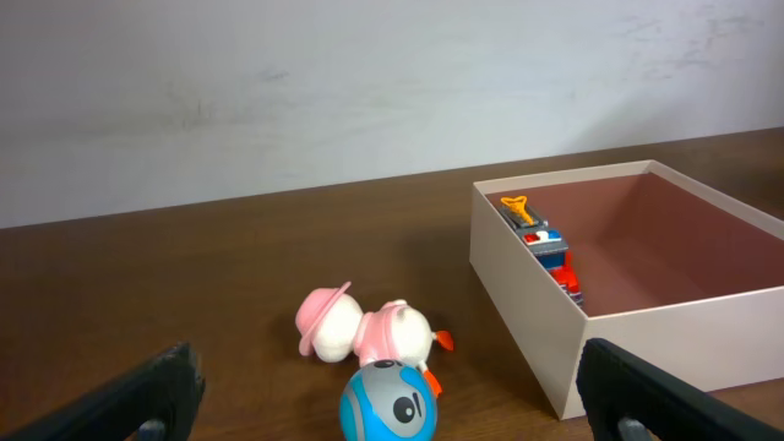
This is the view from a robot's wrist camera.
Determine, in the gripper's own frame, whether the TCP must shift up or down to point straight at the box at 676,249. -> Down.
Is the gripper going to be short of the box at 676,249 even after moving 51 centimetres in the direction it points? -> No.
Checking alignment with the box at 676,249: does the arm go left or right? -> Right.
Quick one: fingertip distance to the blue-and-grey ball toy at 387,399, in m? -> ~0.140 metres.
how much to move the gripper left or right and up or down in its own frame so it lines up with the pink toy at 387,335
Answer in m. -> 0.004 metres left, then 0.126 metres down.
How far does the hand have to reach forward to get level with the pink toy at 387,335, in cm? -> ~14.9 centimetres.
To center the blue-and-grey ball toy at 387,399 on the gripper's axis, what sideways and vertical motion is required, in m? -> 0.003 metres left, then 0.113 metres down.
